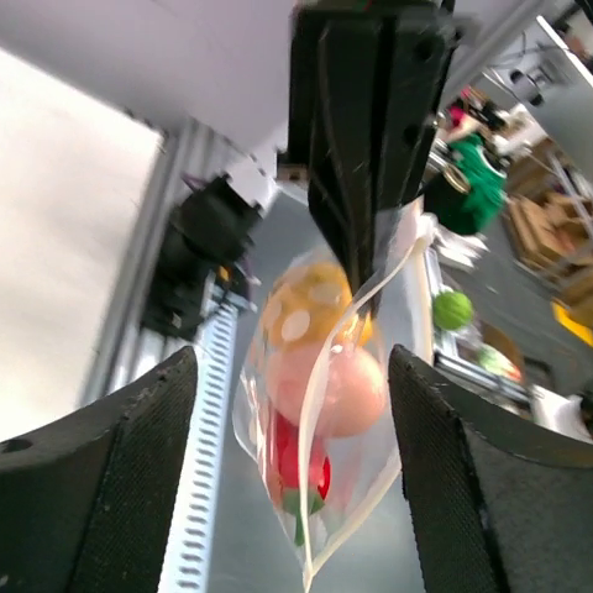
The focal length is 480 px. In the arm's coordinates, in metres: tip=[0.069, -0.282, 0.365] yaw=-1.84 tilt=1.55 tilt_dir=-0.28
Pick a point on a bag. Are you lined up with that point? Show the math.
Bag: at (324, 408)
Spot straight below the gripper: (38, 552)
Error right in the image ≈ 0.052 m
Error up in the image ≈ 0.016 m
Image right, in the arm's axes = (cos(yaw), sin(yaw)) = (cos(-1.84), sin(-1.84)) = (-0.266, -0.964)
Image up, in the arm's axes = (-sin(yaw), cos(yaw)) = (0.964, -0.266)
Move = error right × image right + error up × image up = 0.052 × (-0.266, -0.964) + 0.016 × (0.964, -0.266) = (0.002, -0.054) m
Target = tip + move = (0.069, -0.282) + (0.002, -0.054) = (0.071, -0.336) m
Length of the move = √(0.002² + (-0.054)²) = 0.054 m
Lined up (within 0.02 m)? 0.054 ≥ 0.02, so no
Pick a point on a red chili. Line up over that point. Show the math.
Red chili: at (288, 462)
Spot straight below the gripper: (38, 552)
Error right in the image ≈ 0.049 m
Error up in the image ≈ -0.001 m
Image right, in the arm's axes = (cos(yaw), sin(yaw)) = (cos(-1.84), sin(-1.84)) = (-0.266, -0.964)
Image up, in the arm's axes = (-sin(yaw), cos(yaw)) = (0.964, -0.266)
Move = error right × image right + error up × image up = 0.049 × (-0.266, -0.964) + (-0.001) × (0.964, -0.266) = (-0.014, -0.047) m
Target = tip + move = (0.069, -0.282) + (-0.014, -0.047) = (0.055, -0.329) m
Length of the move = √((-0.014)² + (-0.047)²) = 0.049 m
Lined up already (within 0.02 m)? 0.049 ≥ 0.02, so no
